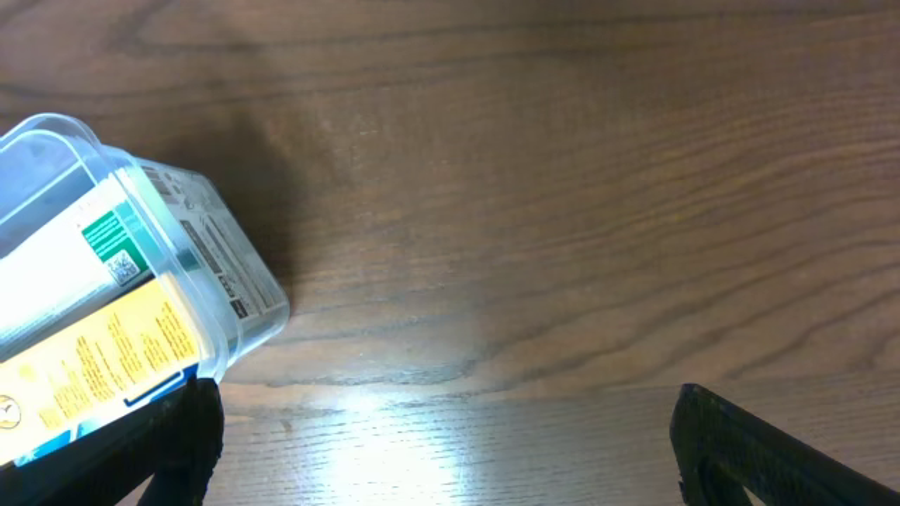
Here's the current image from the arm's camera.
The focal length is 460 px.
Would moving the gripper 20 centimeters in its pointing direction leave it still before the container at pixel (117, 218)? Return a boolean. false
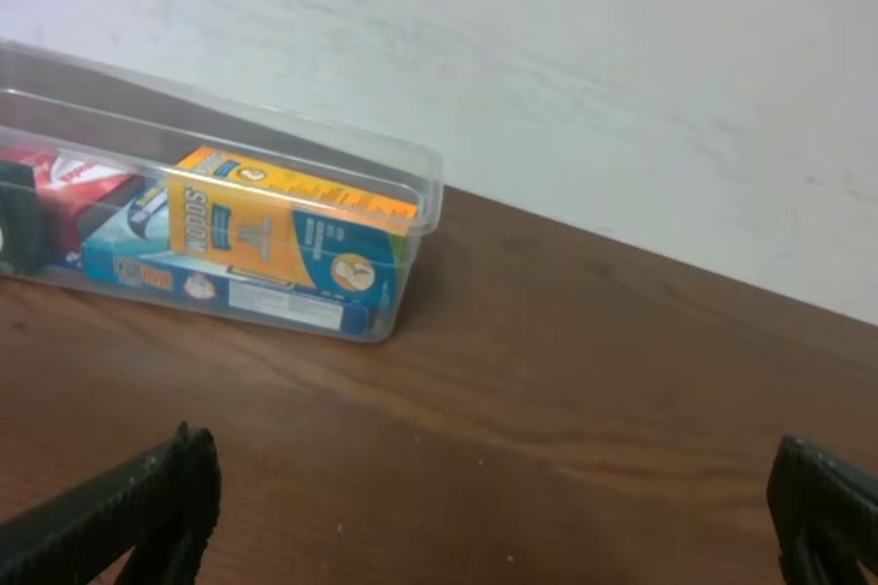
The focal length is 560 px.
Would moving the gripper 16 centimeters in its pointing direction leave it still before the container at pixel (143, 190)? Return a boolean. true
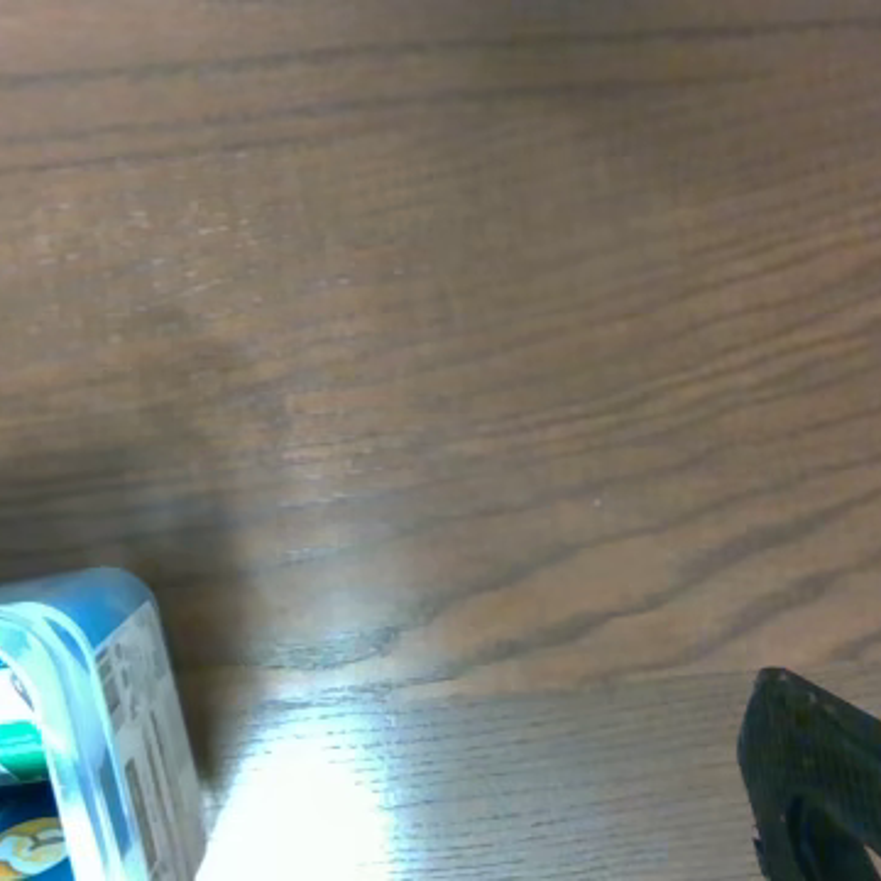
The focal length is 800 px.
Would moving the gripper 3 centimeters in its pointing direction leave it still before the container at pixel (79, 799)? Return a boolean. true
